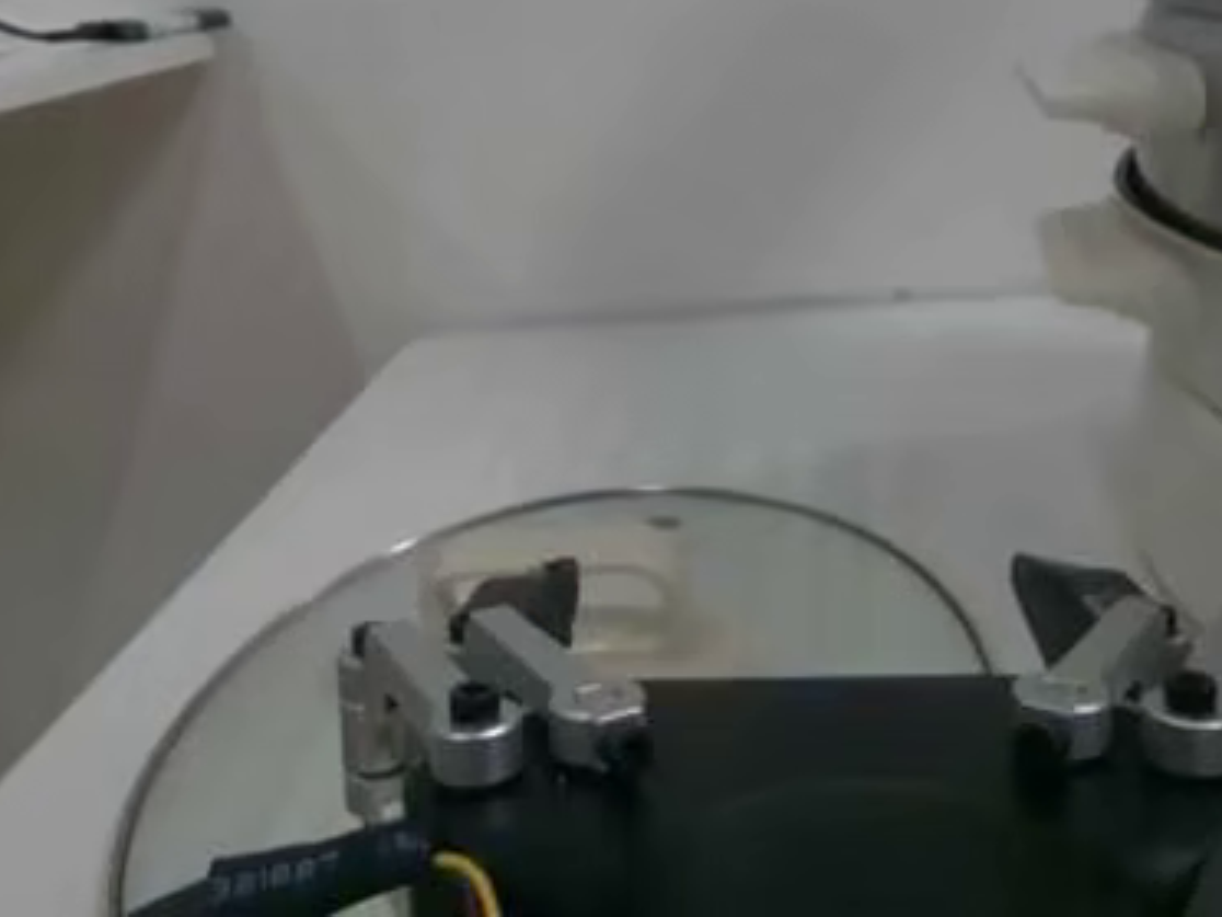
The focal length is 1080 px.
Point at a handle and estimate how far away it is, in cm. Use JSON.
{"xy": [1131, 87], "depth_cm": 31.4}
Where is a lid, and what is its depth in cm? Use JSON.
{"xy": [737, 586], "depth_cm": 42.8}
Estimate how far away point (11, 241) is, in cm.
74.9
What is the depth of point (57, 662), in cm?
88.8
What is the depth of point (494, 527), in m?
0.49
